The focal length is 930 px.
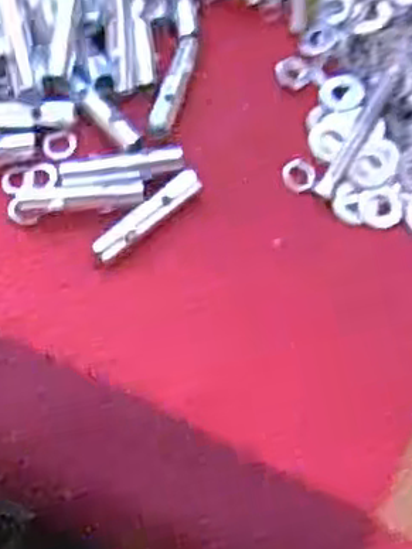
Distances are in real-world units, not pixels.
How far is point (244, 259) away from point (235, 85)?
72mm

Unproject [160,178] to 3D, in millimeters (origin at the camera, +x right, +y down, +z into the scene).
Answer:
(-16, -34, 328)

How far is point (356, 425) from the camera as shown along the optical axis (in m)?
0.308

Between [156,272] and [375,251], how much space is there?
0.080 meters

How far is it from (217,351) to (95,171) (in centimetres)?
7.8

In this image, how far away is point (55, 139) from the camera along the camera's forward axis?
1.118ft

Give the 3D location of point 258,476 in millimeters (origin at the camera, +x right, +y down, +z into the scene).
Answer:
(16, 63, 302)

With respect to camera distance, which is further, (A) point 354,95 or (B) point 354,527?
(A) point 354,95

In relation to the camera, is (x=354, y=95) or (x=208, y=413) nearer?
(x=208, y=413)

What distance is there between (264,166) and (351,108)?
0.043 metres

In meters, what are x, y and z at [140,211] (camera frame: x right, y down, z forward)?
(-0.023, -0.022, 0.323)

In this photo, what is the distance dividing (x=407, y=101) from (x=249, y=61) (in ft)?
0.206

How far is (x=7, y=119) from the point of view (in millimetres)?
340

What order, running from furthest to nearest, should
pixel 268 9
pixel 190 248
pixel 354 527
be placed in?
1. pixel 268 9
2. pixel 190 248
3. pixel 354 527

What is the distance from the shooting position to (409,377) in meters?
0.317

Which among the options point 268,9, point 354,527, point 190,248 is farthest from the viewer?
point 268,9

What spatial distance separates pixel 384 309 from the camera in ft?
1.072

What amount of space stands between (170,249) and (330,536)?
0.347ft

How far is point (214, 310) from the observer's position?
1.051ft

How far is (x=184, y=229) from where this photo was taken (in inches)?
12.95

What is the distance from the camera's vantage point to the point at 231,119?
347 millimetres

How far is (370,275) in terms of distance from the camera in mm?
332

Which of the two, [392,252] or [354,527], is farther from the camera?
[392,252]
